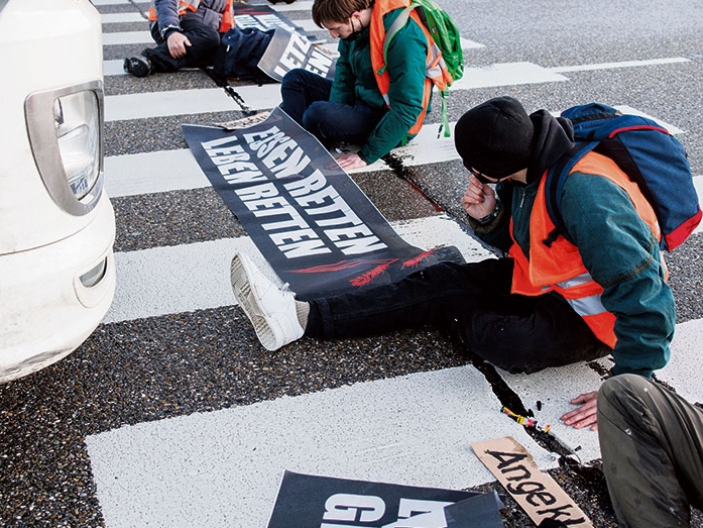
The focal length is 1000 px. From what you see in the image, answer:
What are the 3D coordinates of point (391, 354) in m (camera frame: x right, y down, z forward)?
(0.14, 0.32, 3.50)

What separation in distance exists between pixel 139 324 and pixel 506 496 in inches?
61.2

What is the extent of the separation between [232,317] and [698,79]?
16.0ft

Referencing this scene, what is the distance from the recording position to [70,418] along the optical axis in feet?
10.0

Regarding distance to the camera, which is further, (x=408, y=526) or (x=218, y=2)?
(x=218, y=2)

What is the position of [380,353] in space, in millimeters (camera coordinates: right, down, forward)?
(101, 314, 3507)

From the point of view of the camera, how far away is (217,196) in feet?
16.3

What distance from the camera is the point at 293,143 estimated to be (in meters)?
5.46

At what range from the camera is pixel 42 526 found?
258 centimetres

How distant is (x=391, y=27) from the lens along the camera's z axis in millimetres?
5006

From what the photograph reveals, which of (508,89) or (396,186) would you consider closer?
(396,186)

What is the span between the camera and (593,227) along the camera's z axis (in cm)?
283

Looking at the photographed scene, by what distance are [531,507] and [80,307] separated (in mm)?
1311

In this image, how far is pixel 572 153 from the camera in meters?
2.98

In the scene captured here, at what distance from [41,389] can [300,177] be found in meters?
2.20

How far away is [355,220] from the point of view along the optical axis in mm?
4568

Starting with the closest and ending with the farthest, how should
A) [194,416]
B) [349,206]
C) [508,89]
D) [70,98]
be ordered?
[70,98]
[194,416]
[349,206]
[508,89]

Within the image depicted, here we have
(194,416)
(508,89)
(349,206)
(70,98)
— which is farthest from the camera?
(508,89)

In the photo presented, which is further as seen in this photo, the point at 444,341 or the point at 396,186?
the point at 396,186

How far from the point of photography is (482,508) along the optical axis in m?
2.47

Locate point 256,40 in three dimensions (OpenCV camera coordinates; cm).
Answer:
(-68, -159, 706)

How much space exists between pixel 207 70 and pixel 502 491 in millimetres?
5332

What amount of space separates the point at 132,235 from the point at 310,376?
152cm
